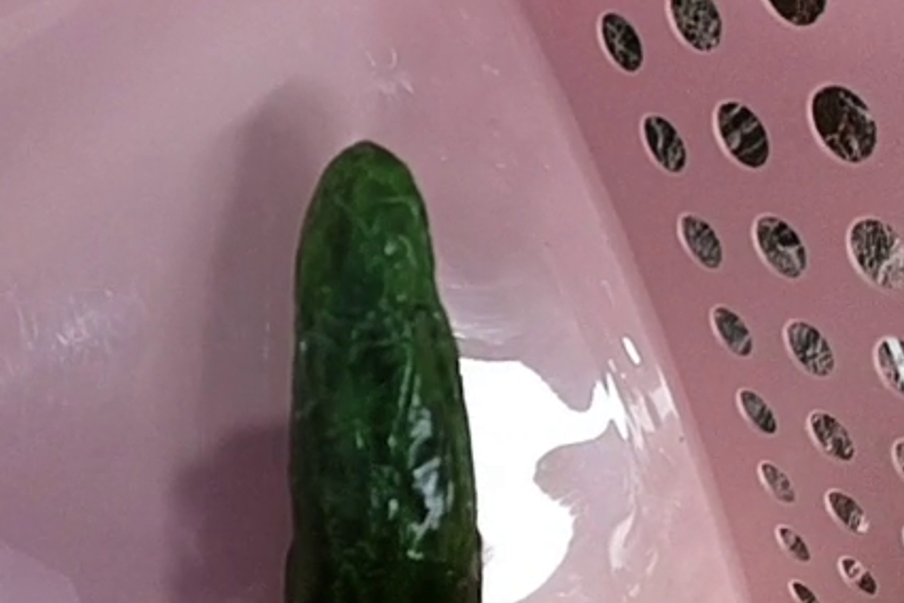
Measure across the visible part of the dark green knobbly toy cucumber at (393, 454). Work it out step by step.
Physical size ≈ 2.0 cm
Edges: (291, 454), (470, 454)
Size in pixels = 470 − 291 = 179 px
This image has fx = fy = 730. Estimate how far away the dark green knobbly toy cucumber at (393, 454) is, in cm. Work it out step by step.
Distance from the camera = focal length × physical size / size in pixels = 730 × 2.0 / 179 = 8.2 cm
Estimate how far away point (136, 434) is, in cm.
10.1
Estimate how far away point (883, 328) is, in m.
0.069
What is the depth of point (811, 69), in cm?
6.3
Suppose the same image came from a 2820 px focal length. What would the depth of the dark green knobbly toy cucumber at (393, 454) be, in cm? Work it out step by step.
Distance from the camera = focal length × physical size / size in pixels = 2820 × 2.0 / 179 = 31.5 cm
